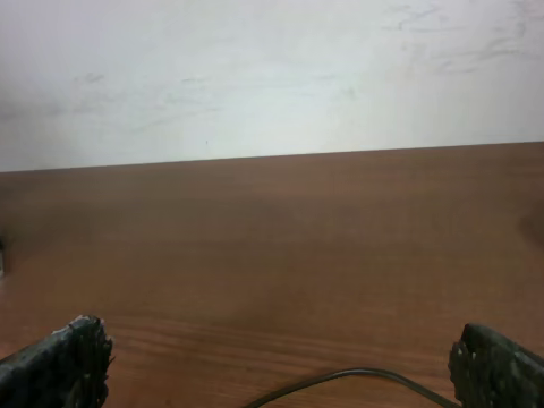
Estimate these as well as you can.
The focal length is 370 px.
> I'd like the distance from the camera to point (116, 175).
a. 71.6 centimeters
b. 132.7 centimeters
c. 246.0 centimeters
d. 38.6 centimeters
a. 71.6 centimeters
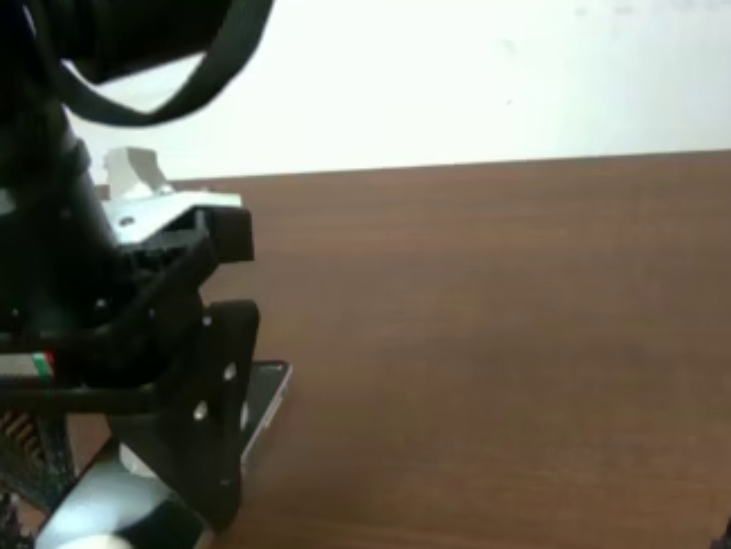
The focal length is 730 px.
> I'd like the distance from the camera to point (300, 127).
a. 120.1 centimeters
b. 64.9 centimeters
b. 64.9 centimeters
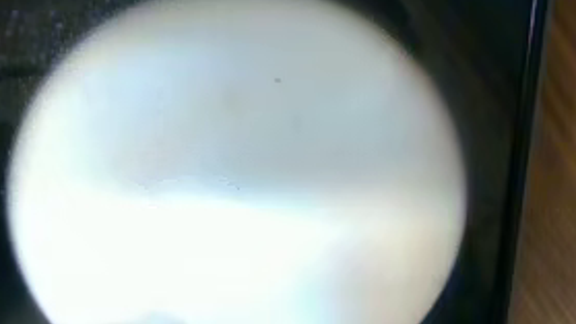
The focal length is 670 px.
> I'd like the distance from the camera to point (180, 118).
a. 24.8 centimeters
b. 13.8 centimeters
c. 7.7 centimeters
c. 7.7 centimeters
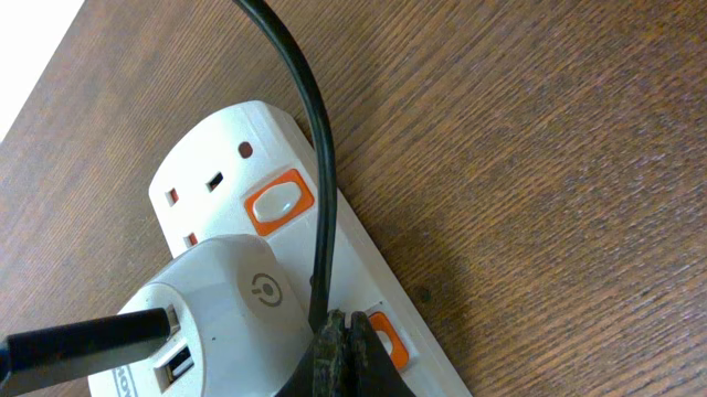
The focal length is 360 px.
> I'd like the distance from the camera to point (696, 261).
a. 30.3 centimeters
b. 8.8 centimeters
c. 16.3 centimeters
b. 8.8 centimeters
